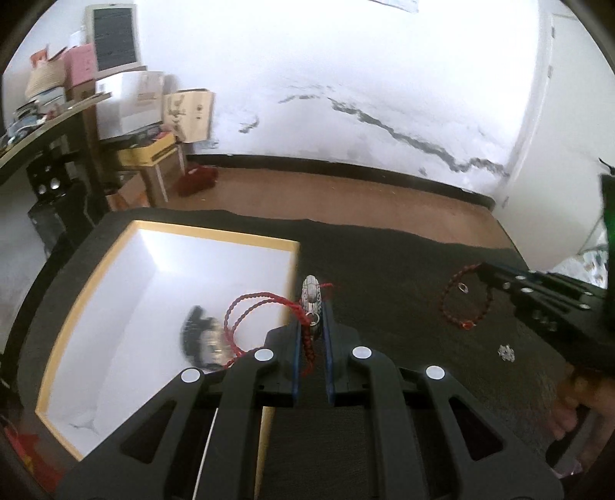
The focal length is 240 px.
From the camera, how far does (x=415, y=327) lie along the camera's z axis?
320mm

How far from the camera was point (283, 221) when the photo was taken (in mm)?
470

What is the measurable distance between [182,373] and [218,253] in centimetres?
23.9

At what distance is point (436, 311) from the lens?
1.119 feet

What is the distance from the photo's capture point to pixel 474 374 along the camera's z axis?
25.7cm

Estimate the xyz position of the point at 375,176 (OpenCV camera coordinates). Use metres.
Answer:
(0.471, -0.509, 1.555)

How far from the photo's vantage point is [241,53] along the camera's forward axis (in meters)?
1.009

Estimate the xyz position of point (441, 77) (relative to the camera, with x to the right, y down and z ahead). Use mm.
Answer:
(839, -1079, 1011)

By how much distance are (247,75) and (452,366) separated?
160.7 centimetres

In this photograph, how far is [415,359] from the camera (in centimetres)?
28.2

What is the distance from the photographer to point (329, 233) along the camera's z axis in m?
0.454

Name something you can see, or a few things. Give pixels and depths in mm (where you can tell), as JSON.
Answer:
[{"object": "small sparkly earring", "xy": [506, 352]}, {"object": "dark mat", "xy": [384, 262], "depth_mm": 412}, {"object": "bracelet", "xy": [447, 303]}, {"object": "red braided cord necklace", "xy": [253, 303]}, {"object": "open yellow-edged box", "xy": [153, 234], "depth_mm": 283}, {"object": "dark hair clip", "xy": [203, 342], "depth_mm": 246}]

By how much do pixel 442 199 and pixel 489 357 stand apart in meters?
1.567

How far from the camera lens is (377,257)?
421 millimetres

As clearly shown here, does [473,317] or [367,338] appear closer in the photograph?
[367,338]

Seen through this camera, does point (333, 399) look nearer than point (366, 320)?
Yes

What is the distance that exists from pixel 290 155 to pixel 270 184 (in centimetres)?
25.6

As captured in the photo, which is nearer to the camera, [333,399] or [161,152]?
[333,399]
